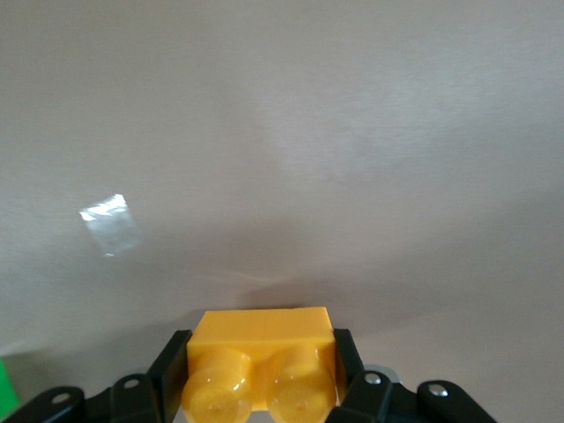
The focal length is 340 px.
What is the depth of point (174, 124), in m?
0.189
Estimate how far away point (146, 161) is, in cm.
19.0
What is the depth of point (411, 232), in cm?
20.0
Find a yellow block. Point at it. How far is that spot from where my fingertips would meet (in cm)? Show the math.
Where the fingertips would meet: pixel (263, 344), depth ≈ 16.4 cm
Yellow block: pixel (253, 359), depth ≈ 14.0 cm
Forward = object depth - fingertip depth = 14.0 - 16.4 = -2.4 cm
Right of the fingertips ≈ -0.3 cm
Down from the fingertips ≈ -0.3 cm
Total distance = √(forward² + right² + down²) = √((-2.4)² + (-0.3)² + (-0.3)²) = 2.4 cm
